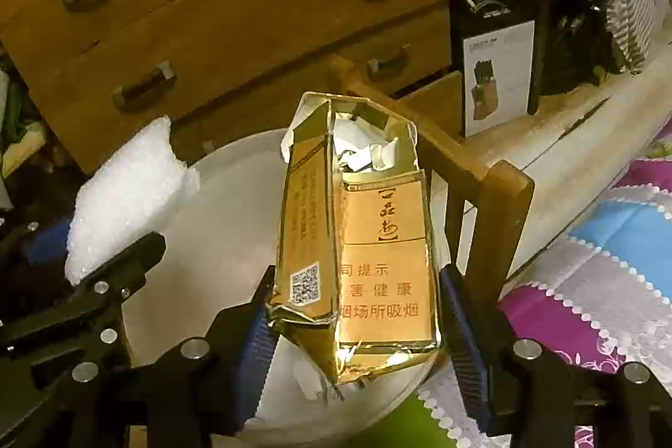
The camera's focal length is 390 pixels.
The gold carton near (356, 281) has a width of 47 millimetres.
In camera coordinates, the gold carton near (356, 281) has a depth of 115 millimetres.
